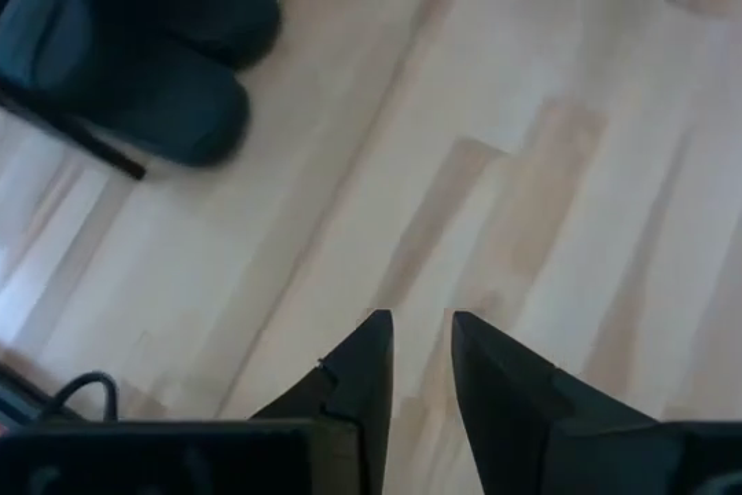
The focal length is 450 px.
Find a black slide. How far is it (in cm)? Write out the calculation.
Position in the image: (113, 70)
Edge pixels: (95, 122), (145, 31)
Size in the image = sqrt((145 - 95)^2 + (122 - 31)^2) = 104 px
Actual size ≈ 7.6 cm
Depth = focal length * actual size / size in the image = 450 * 7.6 / 104 = 32.9 cm
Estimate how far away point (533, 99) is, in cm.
29.5
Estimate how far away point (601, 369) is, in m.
0.255
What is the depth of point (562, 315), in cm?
26.4
